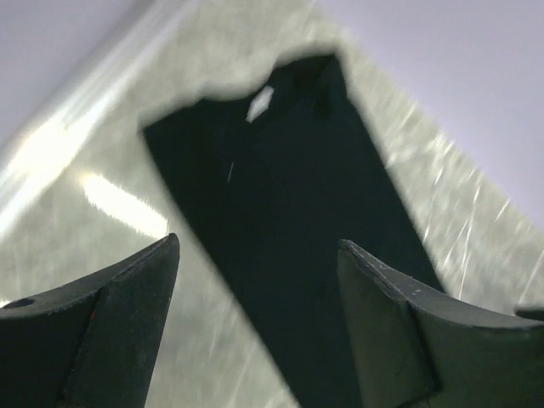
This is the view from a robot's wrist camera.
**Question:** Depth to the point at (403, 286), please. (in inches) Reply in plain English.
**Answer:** The point at (403, 286) is at a depth of 3.6 in.

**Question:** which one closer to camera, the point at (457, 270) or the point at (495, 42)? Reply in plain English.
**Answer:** Of the point at (457, 270) and the point at (495, 42), nearest the camera position is the point at (495, 42).

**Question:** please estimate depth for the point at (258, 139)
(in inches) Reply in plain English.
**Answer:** The camera sees the point at (258, 139) at a depth of 16.4 in.

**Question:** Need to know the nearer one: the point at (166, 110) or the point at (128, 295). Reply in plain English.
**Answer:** From the camera's viewpoint, the closer of the point at (166, 110) and the point at (128, 295) is the point at (128, 295).

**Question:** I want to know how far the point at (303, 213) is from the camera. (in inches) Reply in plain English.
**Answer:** The point at (303, 213) is at a depth of 17.0 in.

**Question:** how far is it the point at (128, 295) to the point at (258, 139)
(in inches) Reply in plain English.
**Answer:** The point at (258, 139) lies at a distance from the point at (128, 295) of about 13.3 in.

